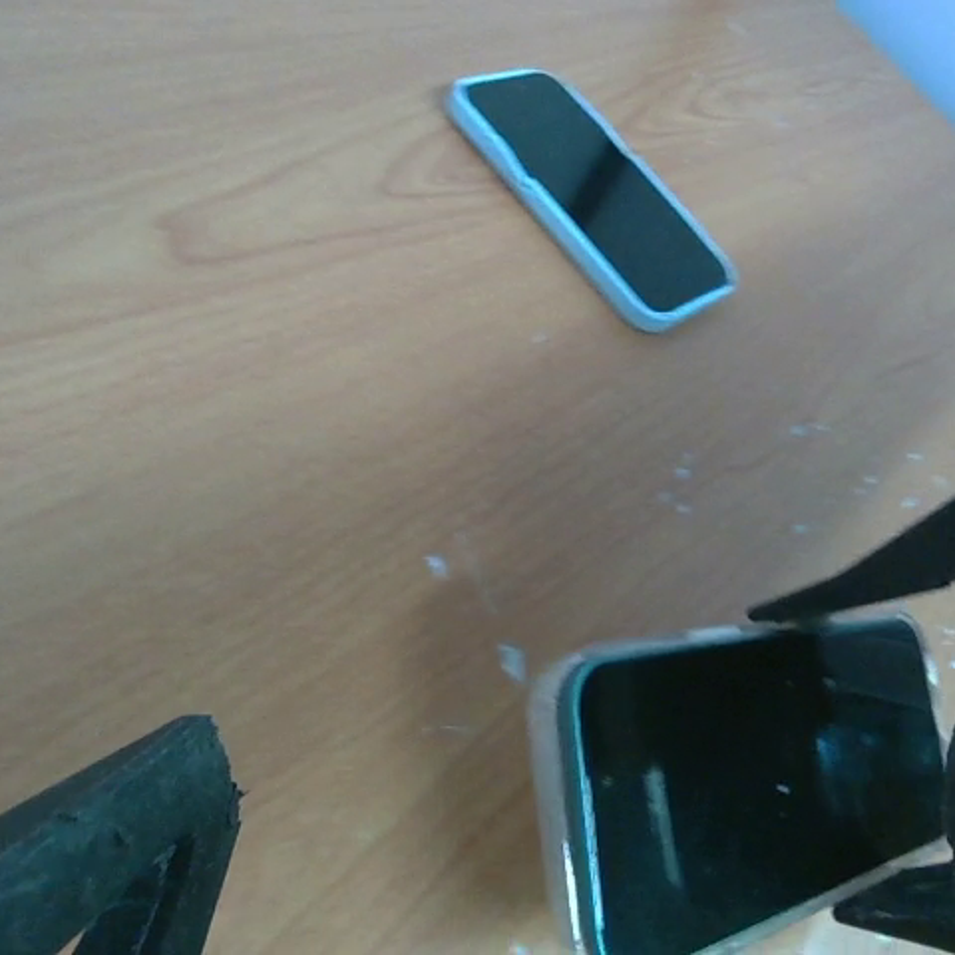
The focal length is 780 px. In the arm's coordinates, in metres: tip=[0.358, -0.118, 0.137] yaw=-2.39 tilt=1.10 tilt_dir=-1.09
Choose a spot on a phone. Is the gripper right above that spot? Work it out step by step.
Phone: pixel (595, 197)
Where the gripper would land: (341, 887)
Gap right in the picture ~ 0.062 m
Gap up in the picture ~ 0.289 m
Picture right, in the arm's axes = (cos(yaw), sin(yaw)) = (cos(-2.39), sin(-2.39)) = (-0.731, -0.683)
Picture up, in the arm's axes = (-sin(yaw), cos(yaw)) = (0.683, -0.731)
Move = gap right * picture right + gap up * picture up = 0.062 * (-0.731, -0.683) + 0.289 * (0.683, -0.731) = (0.152, -0.254) m
Goal = tip + move = (0.358, -0.118) + (0.152, -0.254) = (0.510, -0.372) m
Distance to move = sqrt(0.152**2 + (-0.254)**2) = 0.296 m
Lined up (within 0.02 m)? 0.296 >= 0.02, so no
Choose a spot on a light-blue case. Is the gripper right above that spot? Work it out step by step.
Light-blue case: pixel (464, 114)
Where the gripper would land: (341, 887)
Gap right in the picture ~ -0.004 m
Gap up in the picture ~ 0.313 m
Picture right, in the arm's axes = (cos(yaw), sin(yaw)) = (cos(-2.39), sin(-2.39)) = (-0.731, -0.683)
Picture up, in the arm's axes = (-sin(yaw), cos(yaw)) = (0.683, -0.731)
Move = gap right * picture right + gap up * picture up = -0.004 * (-0.731, -0.683) + 0.313 * (0.683, -0.731) = (0.217, -0.226) m
Goal = tip + move = (0.358, -0.118) + (0.217, -0.226) = (0.575, -0.344) m
Distance to move = sqrt(0.217**2 + (-0.226)**2) = 0.313 m
Lined up (within 0.02 m)? 0.313 >= 0.02, so no
